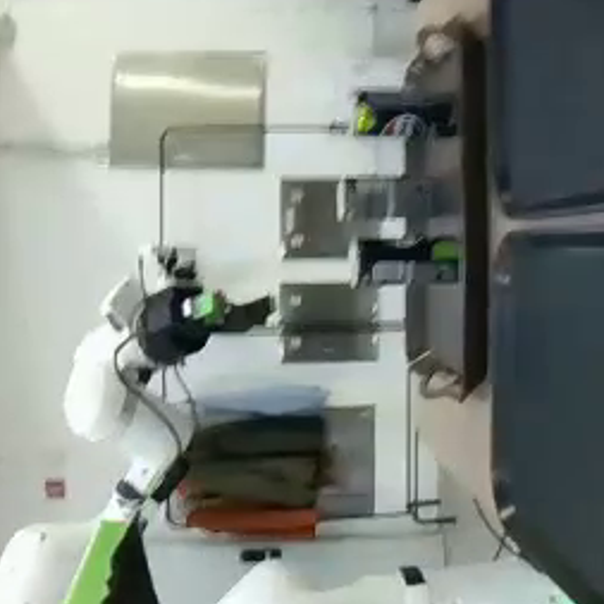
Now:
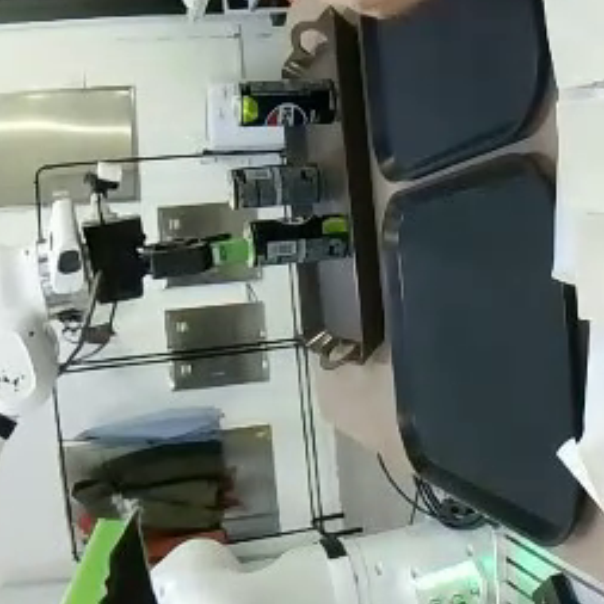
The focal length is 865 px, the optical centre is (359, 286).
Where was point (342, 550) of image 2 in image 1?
[421, 578]
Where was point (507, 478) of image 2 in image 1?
[592, 558]
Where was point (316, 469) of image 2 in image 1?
[416, 455]
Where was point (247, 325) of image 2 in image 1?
[360, 304]
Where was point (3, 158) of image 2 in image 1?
[129, 117]
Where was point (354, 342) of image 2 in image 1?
[456, 373]
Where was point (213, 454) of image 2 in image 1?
[315, 431]
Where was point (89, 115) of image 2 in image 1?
[219, 79]
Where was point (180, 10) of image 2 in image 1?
out of view
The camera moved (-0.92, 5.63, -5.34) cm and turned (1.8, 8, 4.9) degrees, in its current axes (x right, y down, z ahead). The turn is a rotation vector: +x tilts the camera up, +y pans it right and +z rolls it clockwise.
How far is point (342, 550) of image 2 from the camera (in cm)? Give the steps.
Match in image 1: (421, 578)
Lens distortion: too large to triangulate
Depth by eye ≈ 107.1 cm
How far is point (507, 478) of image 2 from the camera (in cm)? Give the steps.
Match in image 1: (592, 558)
Lens distortion: too large to triangulate
Depth by eye ≈ 63.4 cm
